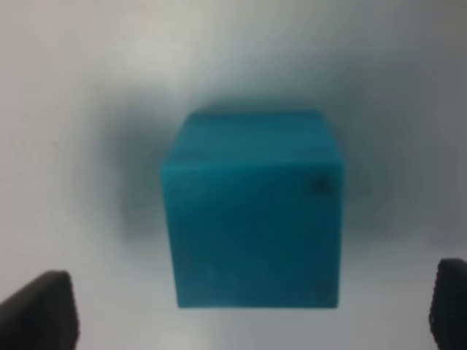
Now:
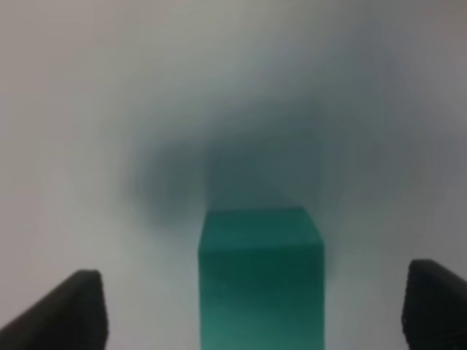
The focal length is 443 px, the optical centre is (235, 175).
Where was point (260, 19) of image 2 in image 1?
out of view
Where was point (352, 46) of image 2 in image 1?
out of view
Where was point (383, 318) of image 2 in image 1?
out of view
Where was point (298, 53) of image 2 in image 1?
out of view
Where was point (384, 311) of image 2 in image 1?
out of view
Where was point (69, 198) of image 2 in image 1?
out of view
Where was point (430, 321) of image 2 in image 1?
on the gripper
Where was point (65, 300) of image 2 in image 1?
on the gripper
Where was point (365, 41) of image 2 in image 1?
out of view
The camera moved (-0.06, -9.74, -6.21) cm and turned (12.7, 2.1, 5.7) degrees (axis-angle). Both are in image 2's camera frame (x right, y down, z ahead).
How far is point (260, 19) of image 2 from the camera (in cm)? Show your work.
Same point in image 1: out of view, so can't triangulate
Depth ~ 15.7 cm
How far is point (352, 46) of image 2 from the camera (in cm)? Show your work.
Same point in image 1: out of view, so can't triangulate
Depth ~ 15.9 cm
